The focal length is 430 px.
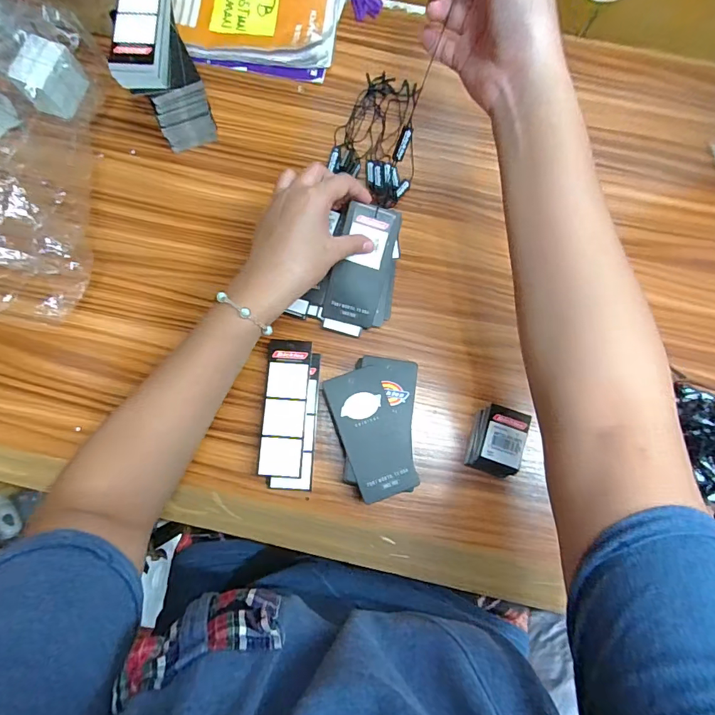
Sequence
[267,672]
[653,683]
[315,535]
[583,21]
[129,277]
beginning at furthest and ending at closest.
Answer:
[583,21] → [129,277] → [315,535] → [267,672] → [653,683]

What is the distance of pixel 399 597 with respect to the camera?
36.0cm

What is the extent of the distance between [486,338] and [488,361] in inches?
0.86

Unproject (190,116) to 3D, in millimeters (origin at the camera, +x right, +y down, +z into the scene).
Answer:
(-162, -234, 407)

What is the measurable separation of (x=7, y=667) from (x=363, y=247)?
0.341 meters

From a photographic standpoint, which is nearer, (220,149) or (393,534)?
(393,534)

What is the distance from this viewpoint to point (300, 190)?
329 mm

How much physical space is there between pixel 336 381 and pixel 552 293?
18.4cm

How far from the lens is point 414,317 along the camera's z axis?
0.418 metres

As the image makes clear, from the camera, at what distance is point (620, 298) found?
0.840 ft

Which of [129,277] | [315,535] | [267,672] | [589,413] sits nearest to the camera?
[267,672]

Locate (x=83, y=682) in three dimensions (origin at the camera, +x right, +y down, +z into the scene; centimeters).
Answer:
(-12.3, 14.6, 18.8)

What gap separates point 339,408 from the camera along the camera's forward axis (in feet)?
1.198

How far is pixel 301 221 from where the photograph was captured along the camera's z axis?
1.063 feet

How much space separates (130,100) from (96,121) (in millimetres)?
51

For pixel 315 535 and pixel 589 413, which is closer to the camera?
pixel 589 413

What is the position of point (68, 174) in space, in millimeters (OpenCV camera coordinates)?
(-274, -173, 392)

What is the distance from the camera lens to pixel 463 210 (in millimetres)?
443

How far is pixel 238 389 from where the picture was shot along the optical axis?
1.248 feet

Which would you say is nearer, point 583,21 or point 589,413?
point 589,413

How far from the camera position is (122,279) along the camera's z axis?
0.410 meters

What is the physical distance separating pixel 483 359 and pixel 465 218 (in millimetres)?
148

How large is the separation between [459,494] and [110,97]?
1.784 feet
